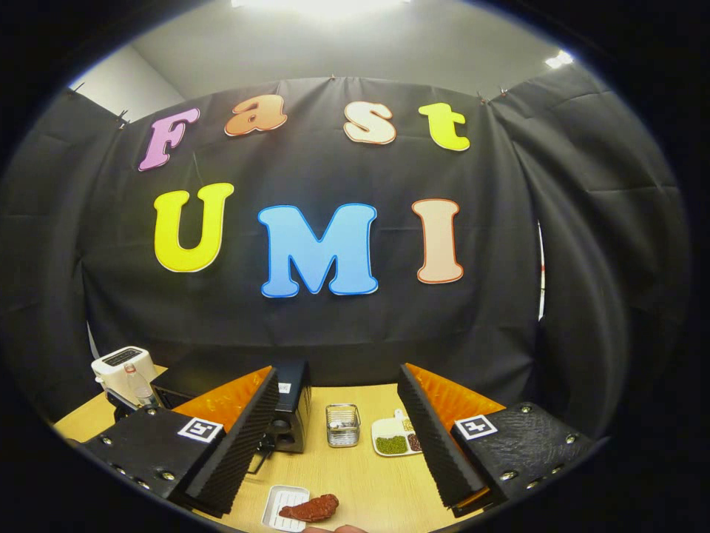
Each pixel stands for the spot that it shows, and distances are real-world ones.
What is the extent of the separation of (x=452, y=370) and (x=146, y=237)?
116.7 centimetres

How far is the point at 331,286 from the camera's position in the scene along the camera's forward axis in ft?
2.087

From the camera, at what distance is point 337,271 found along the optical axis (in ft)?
2.093

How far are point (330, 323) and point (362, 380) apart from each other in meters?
0.237

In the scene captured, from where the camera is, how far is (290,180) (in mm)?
624

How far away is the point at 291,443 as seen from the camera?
335mm

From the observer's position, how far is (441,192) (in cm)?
66.0

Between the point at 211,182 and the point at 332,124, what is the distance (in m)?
0.440

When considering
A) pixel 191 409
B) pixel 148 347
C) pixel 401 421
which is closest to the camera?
pixel 191 409

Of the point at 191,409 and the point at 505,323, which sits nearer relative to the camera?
the point at 191,409

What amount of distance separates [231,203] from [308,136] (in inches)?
13.16

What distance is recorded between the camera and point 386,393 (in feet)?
1.975

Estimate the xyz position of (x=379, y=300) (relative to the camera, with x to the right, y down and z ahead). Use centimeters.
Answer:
(6.8, 10.8, 65.0)

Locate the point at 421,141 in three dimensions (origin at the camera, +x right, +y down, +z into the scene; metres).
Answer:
(0.229, -0.463, 0.659)

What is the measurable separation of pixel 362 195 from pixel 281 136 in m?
0.348

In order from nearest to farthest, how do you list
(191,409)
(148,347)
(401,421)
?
(191,409) → (401,421) → (148,347)

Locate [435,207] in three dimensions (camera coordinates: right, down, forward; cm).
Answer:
(24.3, -19.8, 65.8)

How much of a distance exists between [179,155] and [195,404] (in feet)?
3.006

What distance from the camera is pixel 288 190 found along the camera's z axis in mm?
624

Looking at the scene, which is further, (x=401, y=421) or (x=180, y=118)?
(x=180, y=118)

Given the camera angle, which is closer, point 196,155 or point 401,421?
point 401,421

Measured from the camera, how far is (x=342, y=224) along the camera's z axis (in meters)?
0.637

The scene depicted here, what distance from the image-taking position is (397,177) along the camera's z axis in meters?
0.651
